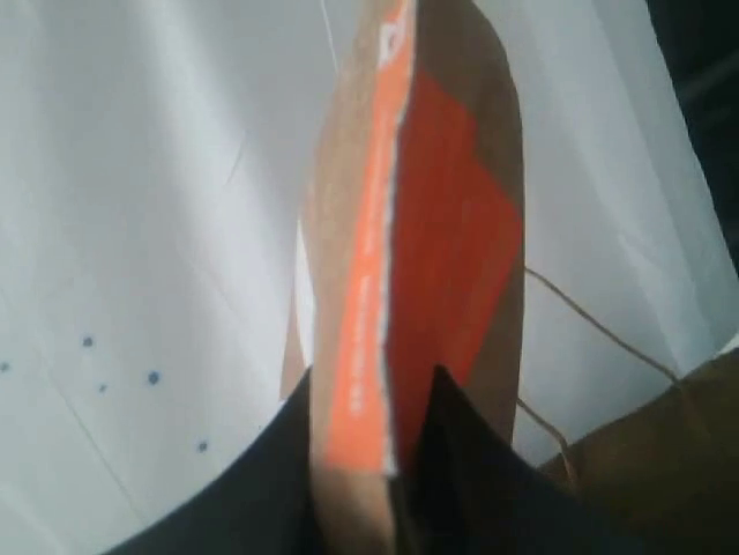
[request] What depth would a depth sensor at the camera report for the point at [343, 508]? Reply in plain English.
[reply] Close to 7.8 cm.
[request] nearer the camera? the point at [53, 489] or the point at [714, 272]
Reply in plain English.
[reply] That's the point at [53, 489].
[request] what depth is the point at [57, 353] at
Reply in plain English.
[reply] Around 45.3 cm.
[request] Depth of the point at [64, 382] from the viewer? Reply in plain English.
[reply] Roughly 45.6 cm from the viewpoint.
